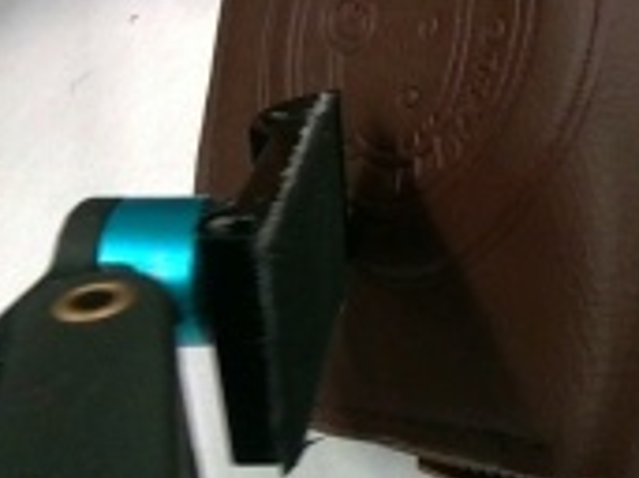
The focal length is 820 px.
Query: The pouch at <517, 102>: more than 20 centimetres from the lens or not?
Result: No.
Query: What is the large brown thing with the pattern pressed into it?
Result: It is a leather-like item, possibly a pouch or a cover, with an embossed circular design.
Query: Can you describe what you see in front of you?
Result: I see a dark brown, leather-like item with an embossed circular design, lying on a white surface. In front of it are black gripper parts, with a shiny teal-blue cylindrical piece and a brass-coloured ring on the left.
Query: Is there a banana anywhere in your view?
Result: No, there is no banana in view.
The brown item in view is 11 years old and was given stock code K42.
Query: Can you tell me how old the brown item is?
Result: 11 years old
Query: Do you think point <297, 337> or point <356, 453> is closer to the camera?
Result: When point <297, 337> and point <356, 453> are compared by distance to the camera, the closer is point <297, 337>.
